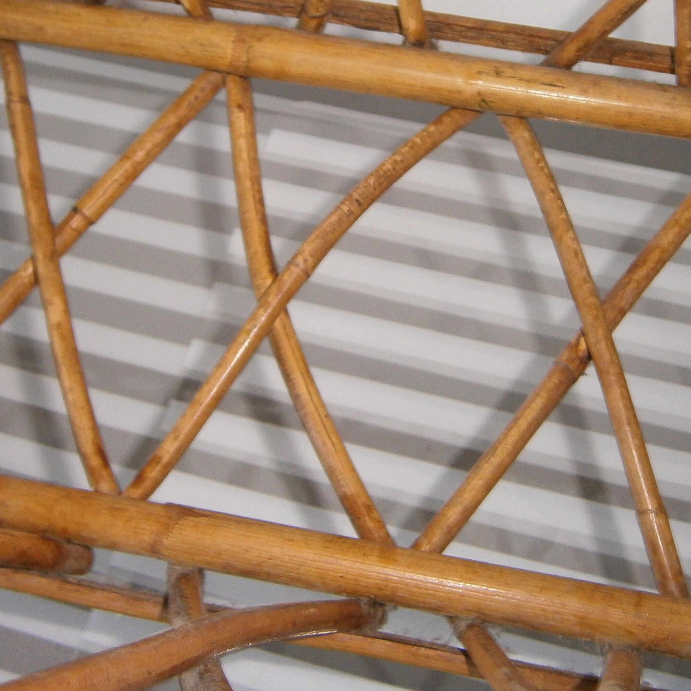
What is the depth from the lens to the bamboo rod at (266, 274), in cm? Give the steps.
Edge pixels: (227, 79), (371, 540)
Actual size across the line of sight ≈ 25.7 cm
Apparent size = √((371 - 227)² + (540 - 79)²) = 483 px
Focal length ≈ 1100 px
Distance = focal length × actual size / apparent size = 1100 × 25.7 / 483 = 58.5 cm
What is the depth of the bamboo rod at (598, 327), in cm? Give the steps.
Edge pixels: (520, 119), (682, 595)
Actual size across the line of sight ≈ 25.8 cm
Apparent size = √((682 - 520)² + (595 - 119)²) = 503 px
Distance = focal length × actual size / apparent size = 1100 × 25.8 / 503 = 56.4 cm
